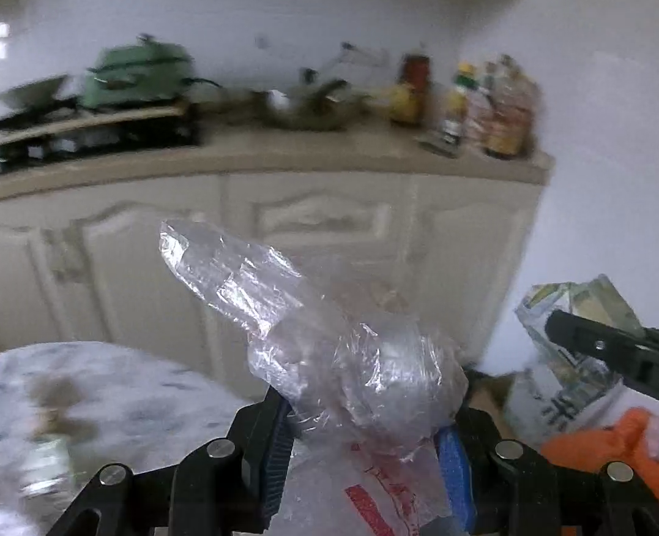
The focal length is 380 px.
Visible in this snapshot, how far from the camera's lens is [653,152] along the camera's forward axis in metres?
0.579

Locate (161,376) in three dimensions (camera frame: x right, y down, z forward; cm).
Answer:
(-16.3, 10.2, 33.7)

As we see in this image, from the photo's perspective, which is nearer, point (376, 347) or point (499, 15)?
point (376, 347)

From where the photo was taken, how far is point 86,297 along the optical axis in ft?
2.632

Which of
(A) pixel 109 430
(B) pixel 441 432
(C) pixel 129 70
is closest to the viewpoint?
(B) pixel 441 432

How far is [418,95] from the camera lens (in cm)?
109.2

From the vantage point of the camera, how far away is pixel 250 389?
1077mm

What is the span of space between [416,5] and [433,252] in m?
0.889

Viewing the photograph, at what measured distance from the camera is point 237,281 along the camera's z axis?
0.365 ft

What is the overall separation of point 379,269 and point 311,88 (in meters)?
0.477

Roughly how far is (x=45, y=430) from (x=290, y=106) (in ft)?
2.785

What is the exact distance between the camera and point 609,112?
68.0 cm

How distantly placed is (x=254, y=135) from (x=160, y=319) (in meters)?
0.492

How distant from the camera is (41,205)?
661 millimetres

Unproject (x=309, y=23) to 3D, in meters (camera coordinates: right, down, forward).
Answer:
(-0.080, -0.795, 1.076)

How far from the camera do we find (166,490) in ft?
0.227

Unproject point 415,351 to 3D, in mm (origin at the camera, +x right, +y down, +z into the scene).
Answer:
(23, 22, 99)

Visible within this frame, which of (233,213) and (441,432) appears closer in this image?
(441,432)

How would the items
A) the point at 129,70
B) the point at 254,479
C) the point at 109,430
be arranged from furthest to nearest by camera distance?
the point at 129,70 > the point at 109,430 > the point at 254,479

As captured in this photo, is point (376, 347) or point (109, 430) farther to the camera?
point (109, 430)

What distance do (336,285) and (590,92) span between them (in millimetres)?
990

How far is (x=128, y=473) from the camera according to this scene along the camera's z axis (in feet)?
0.226

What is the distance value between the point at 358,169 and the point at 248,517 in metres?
0.775
